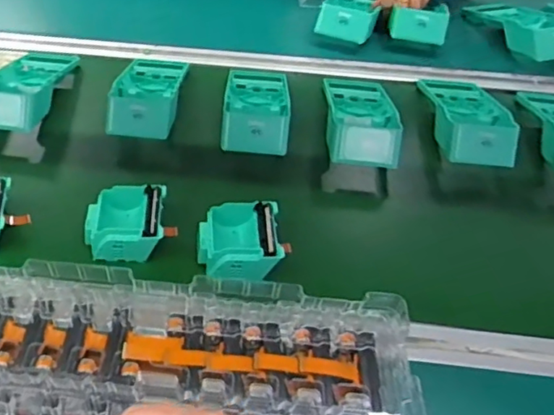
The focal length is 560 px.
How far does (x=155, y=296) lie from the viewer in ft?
1.47

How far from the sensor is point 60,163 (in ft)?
2.17

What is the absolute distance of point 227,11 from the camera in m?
1.11

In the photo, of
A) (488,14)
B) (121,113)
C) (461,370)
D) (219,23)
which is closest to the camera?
(461,370)

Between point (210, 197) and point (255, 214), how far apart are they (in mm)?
81

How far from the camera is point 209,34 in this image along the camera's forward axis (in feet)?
3.77

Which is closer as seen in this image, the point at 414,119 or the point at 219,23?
the point at 414,119

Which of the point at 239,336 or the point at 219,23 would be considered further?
the point at 219,23

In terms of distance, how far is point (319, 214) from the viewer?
2.312 feet

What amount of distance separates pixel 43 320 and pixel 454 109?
625mm

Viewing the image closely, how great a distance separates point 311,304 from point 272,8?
0.75 metres

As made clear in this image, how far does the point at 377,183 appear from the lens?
726 millimetres

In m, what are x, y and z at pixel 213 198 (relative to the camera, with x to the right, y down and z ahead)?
(-0.075, -0.011, 0.647)

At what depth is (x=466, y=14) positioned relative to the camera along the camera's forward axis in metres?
1.08

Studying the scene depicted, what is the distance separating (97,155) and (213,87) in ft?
0.69

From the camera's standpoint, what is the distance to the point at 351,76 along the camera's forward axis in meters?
0.87

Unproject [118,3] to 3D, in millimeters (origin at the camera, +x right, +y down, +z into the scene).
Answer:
(-354, -456, 1193)

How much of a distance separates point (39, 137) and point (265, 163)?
0.975ft

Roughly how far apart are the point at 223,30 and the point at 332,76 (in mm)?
370

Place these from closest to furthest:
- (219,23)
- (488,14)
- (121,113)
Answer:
1. (121,113)
2. (488,14)
3. (219,23)

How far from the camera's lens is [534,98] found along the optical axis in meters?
0.86

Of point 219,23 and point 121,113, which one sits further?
point 219,23

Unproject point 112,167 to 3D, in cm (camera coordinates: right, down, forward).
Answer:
(-20.2, -4.9, 66.4)
